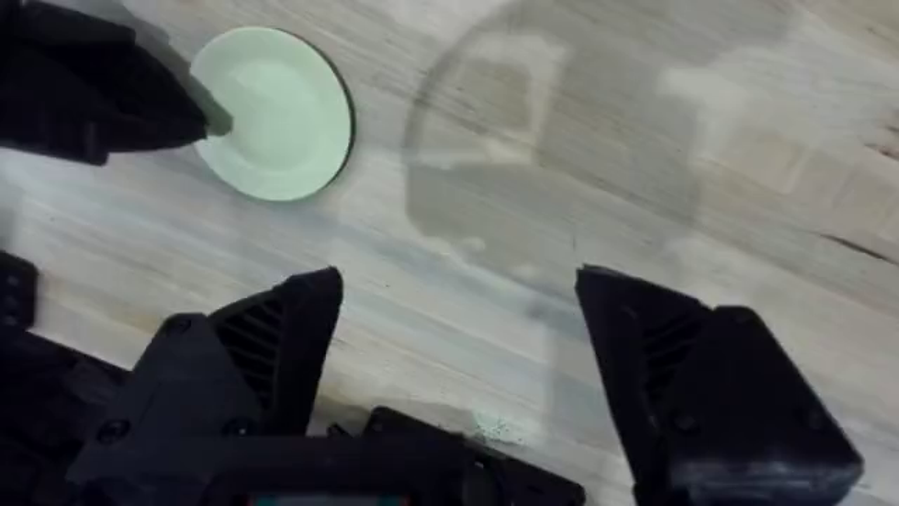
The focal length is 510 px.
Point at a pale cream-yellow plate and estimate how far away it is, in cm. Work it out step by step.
Position in the image: (274, 114)
Edge pixels: (267, 28), (280, 201)
Size in pixels = √((280 - 267)² + (201 - 28)²) = 173 px
True size ≈ 11.4 cm
Depth = focal length · true size / size in pixels = 510 · 11.4 / 173 = 33.6 cm
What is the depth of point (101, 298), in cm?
42.3
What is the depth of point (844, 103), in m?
0.315
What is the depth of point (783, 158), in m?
0.331
